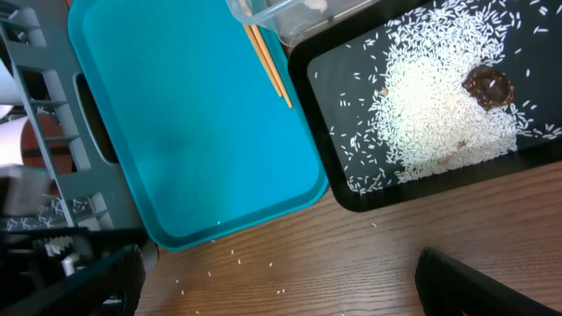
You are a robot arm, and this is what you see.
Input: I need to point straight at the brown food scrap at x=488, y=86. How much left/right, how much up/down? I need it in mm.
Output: 189 mm to the right, 23 mm up
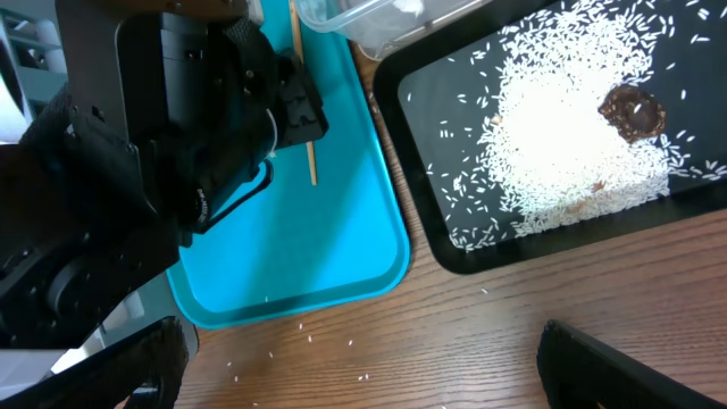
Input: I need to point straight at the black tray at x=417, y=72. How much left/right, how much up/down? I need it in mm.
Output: 48 mm to the right, 42 mm up
